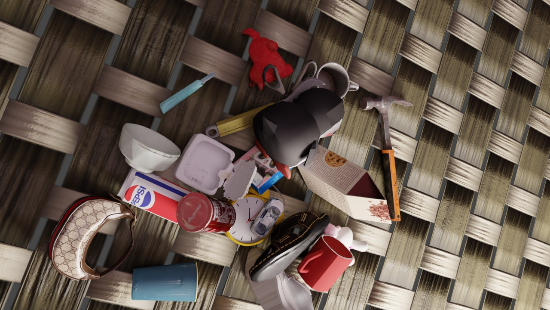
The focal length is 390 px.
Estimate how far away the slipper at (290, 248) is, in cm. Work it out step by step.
Opposite edges: (252, 281), (324, 213)
Actual span parallel to the image plane ≈ 20.5 cm
Span in pixels = √((324 − 252)² + (281 − 213)²) = 99 px
Depth = focal length × actual span ÷ span in pixels = 390 × 20.5 ÷ 99 = 80.8 cm
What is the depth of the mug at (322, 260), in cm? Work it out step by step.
Opposite edges: (340, 242), (308, 285)
Actual span parallel to the image plane ≈ 12.0 cm
Span in pixels = √((340 − 308)² + (285 − 242)²) = 54 px
Depth = focal length × actual span ÷ span in pixels = 390 × 12.0 ÷ 54 = 86.7 cm
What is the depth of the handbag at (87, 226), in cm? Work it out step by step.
Opposite edges: (50, 237), (133, 237)
Actual span parallel to the image plane ≈ 15.8 cm
Span in pixels = 133 − 50 = 83 px
Depth = focal length × actual span ÷ span in pixels = 390 × 15.8 ÷ 83 = 74.2 cm
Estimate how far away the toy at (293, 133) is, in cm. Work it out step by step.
Opposite edges: (267, 156), (332, 91)
Actual span parallel to the image plane ≈ 18.1 cm
Span in pixels = √((332 − 267)² + (156 − 91)²) = 92 px
Depth = focal length × actual span ÷ span in pixels = 390 × 18.1 ÷ 92 = 76.7 cm
